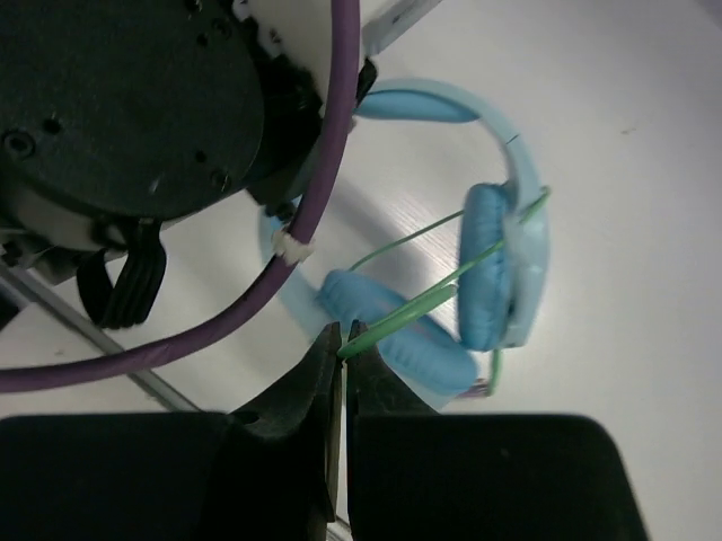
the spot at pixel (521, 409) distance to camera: 44.7 centimeters
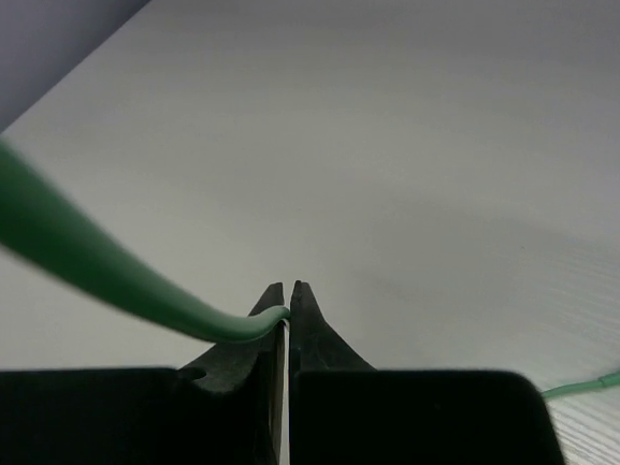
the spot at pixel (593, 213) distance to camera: 25.0 centimeters
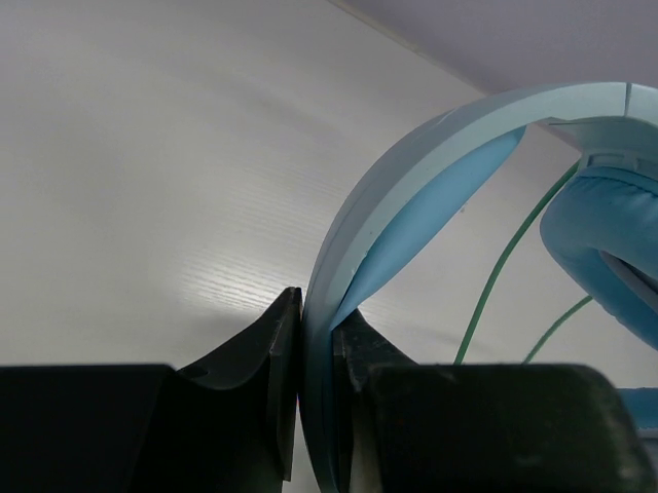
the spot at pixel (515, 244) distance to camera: 47.3 centimeters
